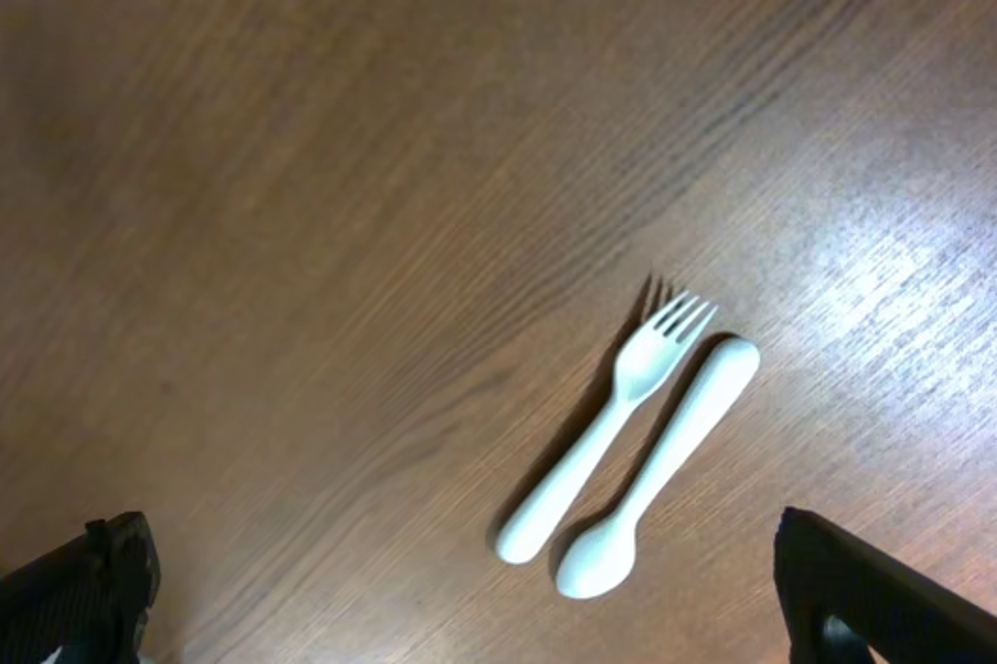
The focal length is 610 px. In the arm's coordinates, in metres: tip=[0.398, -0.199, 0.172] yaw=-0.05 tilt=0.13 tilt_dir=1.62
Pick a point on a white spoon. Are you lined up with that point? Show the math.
White spoon: at (599, 561)
Spot straight below the gripper: (457, 280)
Offset right in the picture ≈ 0.071 m
Offset up in the picture ≈ -0.143 m
Picture right, in the arm's axes = (cos(yaw), sin(yaw)) = (cos(-0.05), sin(-0.05)) = (0.999, -0.050)
Picture up, in the arm's axes = (-sin(yaw), cos(yaw)) = (0.050, 0.999)
Move = offset right × picture right + offset up × picture up = 0.071 × (0.999, -0.050) + (-0.143) × (0.050, 0.999) = (0.064, -0.146) m
Goal = tip + move = (0.398, -0.199) + (0.064, -0.146) = (0.462, -0.345) m
Distance to move = √(0.064² + (-0.146)²) = 0.159 m
Lined up (within 0.02 m)? 0.159 ≥ 0.02, so no
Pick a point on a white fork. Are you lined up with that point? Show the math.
White fork: at (653, 350)
Spot straight below the gripper: (457, 280)
Offset right in the picture ≈ 0.087 m
Offset up in the picture ≈ -0.031 m
Picture right, in the arm's axes = (cos(yaw), sin(yaw)) = (cos(-0.05), sin(-0.05)) = (0.999, -0.050)
Picture up, in the arm's axes = (-sin(yaw), cos(yaw)) = (0.050, 0.999)
Move = offset right × picture right + offset up × picture up = 0.087 × (0.999, -0.050) + (-0.031) × (0.050, 0.999) = (0.085, -0.035) m
Goal = tip + move = (0.398, -0.199) + (0.085, -0.035) = (0.483, -0.234) m
Distance to move = √(0.085² + (-0.035)²) = 0.092 m
Lined up (within 0.02 m)? 0.092 ≥ 0.02, so no
